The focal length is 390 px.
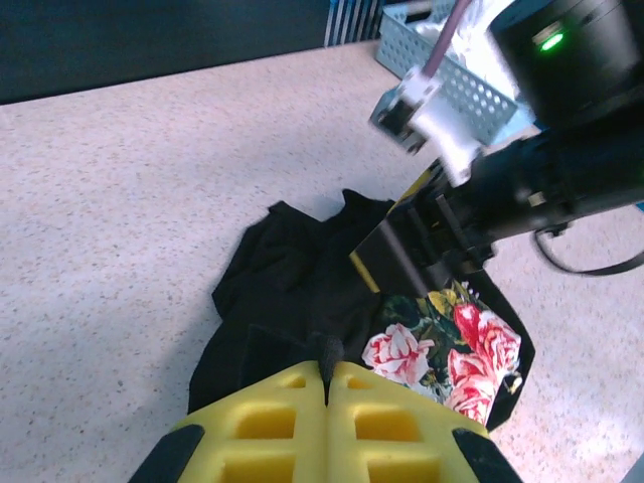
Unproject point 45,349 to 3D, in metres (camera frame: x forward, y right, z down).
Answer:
(0.329, -0.234, 0.092)

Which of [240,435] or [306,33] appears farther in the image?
[306,33]

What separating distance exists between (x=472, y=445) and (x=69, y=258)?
421 mm

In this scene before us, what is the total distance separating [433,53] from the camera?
0.219 metres

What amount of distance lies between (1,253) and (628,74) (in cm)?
49.1

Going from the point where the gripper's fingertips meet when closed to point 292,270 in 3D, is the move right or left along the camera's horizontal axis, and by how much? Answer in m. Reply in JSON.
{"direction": "left", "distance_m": 0.028}

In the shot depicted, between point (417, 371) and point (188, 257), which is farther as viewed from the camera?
point (188, 257)

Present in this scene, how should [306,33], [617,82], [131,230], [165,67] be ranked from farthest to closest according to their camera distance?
[306,33], [165,67], [131,230], [617,82]

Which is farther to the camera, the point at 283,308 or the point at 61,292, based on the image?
the point at 61,292

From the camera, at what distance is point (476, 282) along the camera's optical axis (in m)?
0.421

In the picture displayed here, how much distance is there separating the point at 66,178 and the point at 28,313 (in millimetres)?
165

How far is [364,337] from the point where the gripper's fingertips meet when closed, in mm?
254

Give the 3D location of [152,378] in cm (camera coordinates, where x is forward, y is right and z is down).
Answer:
(33.0, -14.4, 11.7)

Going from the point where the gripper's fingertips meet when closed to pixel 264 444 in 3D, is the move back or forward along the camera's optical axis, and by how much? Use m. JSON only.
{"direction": "back", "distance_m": 0.034}

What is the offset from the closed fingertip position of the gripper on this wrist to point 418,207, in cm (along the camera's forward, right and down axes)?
(14.6, 5.7, -5.5)

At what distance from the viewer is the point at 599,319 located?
44.6cm

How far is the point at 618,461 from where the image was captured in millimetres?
354

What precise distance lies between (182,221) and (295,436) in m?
0.399

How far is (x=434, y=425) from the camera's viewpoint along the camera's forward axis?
0.064 meters

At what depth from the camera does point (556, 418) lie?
14.49 inches

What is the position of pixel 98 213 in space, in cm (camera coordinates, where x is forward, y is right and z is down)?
(41.6, -23.9, -2.9)

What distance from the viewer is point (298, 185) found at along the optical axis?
19.29 inches

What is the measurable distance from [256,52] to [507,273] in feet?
1.656

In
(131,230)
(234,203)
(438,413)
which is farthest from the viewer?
(234,203)

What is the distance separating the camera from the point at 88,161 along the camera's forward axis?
456mm

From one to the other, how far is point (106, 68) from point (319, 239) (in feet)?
1.262

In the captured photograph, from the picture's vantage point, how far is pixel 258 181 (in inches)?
19.03
